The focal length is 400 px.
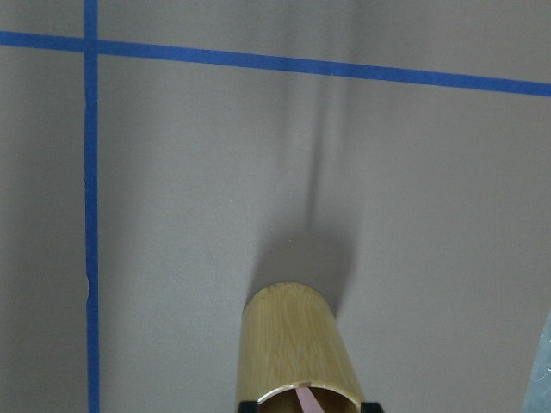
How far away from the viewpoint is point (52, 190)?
1.036 feet

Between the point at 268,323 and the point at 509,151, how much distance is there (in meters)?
0.238

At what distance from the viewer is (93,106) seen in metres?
0.303

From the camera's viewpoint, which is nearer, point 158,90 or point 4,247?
point 158,90

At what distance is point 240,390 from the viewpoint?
0.807 feet

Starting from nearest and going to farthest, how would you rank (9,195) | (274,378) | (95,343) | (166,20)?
(274,378) → (166,20) → (9,195) → (95,343)

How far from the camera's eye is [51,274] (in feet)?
1.084

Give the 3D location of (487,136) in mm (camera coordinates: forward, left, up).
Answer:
(322, -171, 56)

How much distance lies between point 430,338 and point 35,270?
0.346 meters

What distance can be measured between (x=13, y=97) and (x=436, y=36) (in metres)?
0.324

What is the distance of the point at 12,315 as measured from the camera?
0.336m

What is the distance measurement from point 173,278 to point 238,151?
12.0 centimetres

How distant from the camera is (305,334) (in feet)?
0.859

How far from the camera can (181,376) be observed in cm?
35.6

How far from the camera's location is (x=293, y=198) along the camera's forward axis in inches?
12.82

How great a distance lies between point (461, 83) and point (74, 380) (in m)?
0.412

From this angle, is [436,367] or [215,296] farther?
[436,367]

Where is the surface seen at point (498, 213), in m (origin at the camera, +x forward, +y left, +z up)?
(0.336, -0.188, -0.007)

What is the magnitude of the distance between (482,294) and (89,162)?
1.148ft

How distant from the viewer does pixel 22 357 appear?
0.345 meters

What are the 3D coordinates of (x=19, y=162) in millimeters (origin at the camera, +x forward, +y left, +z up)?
(310, 201, 34)

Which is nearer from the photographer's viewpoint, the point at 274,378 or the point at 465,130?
the point at 274,378

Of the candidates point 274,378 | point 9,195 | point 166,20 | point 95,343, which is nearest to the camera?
point 274,378
